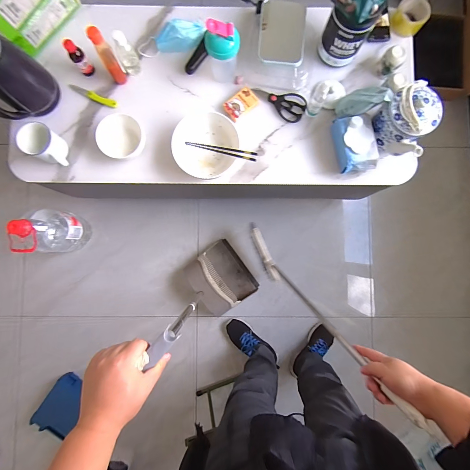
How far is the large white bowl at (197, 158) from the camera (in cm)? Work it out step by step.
Edges: (171, 145), (239, 145)
Real size across the view: about 20.8 cm
Apparent size = 239 - 171 = 68 px
Focal length: about 260 px
Depth = focal length * real size / apparent size = 260 * 20.8 / 68 = 79.5 cm
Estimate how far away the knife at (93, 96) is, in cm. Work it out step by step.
Edges: (69, 87), (117, 106)
Real size across the view: about 16.3 cm
Apparent size = sqrt((117 - 69)^2 + (106 - 87)^2) = 52 px
Depth = focal length * real size / apparent size = 260 * 16.3 / 52 = 81.5 cm
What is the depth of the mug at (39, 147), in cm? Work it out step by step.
Edges: (15, 134), (68, 152)
Real size across the view: about 16.4 cm
Apparent size = sqrt((68 - 15)^2 + (152 - 134)^2) = 56 px
Depth = focal length * real size / apparent size = 260 * 16.4 / 56 = 76.1 cm
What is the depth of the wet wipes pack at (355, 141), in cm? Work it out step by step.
Edges: (348, 117), (361, 171)
Real size across the view: about 16.5 cm
Apparent size = sqrt((361 - 348)^2 + (171 - 117)^2) = 56 px
Depth = focal length * real size / apparent size = 260 * 16.5 / 56 = 76.6 cm
